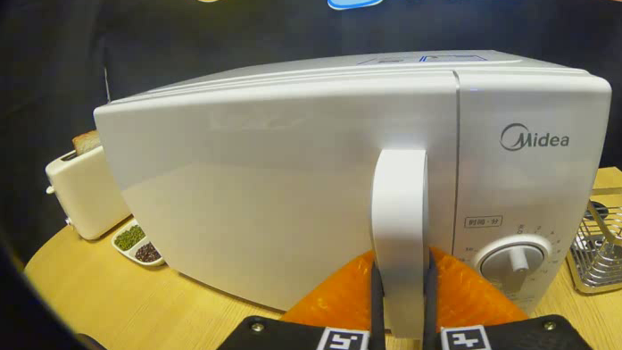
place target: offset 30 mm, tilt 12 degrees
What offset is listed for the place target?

The listed offset is 30 mm.

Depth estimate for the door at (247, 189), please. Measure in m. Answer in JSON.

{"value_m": 0.161}

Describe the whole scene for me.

A white Midea microwave stands on a light wooden table against a dark background, with a gripper's orange fingers around its handle. To the left are a pale toaster with bread in it and a white divided dish holding green and dark brown contents. A metal rack sits on the right.

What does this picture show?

A gripper with orange fingers is at the handle of a white microwave on a wooden table.

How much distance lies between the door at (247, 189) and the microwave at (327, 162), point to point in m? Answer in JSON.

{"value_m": 0.055}

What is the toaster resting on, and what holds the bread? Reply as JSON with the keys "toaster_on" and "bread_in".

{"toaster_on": "wooden table", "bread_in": "toaster"}

